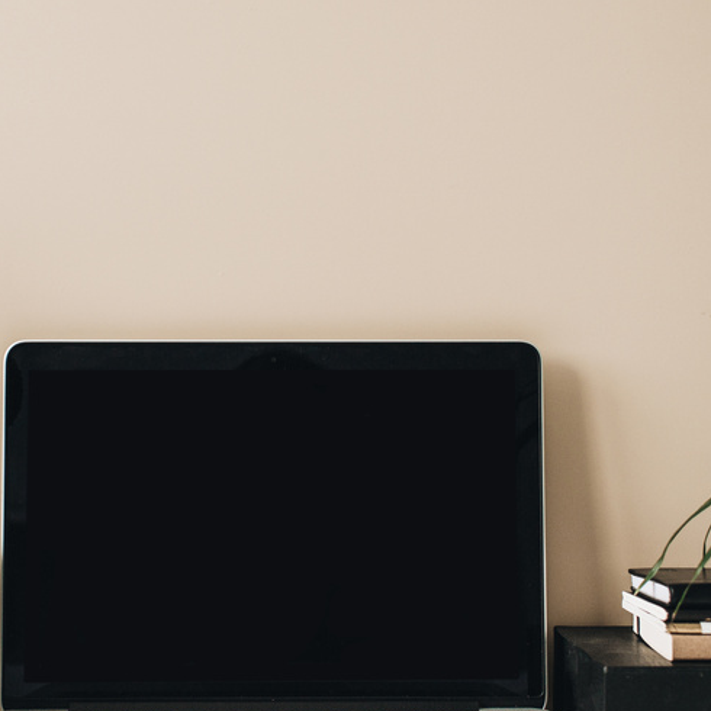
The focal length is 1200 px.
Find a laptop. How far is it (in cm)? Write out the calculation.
Location: (272, 594)
Endpoints: (5, 584), (539, 604)
Size in pixels = √((539 - 5)² + (604 - 584)²) = 534 px
True size ≈ 32.3 cm
Distance = focal length × true size / size in pixels = 1200 × 32.3 / 534 = 72.6 cm
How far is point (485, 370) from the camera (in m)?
0.75
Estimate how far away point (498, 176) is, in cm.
78.9
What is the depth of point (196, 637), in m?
0.72
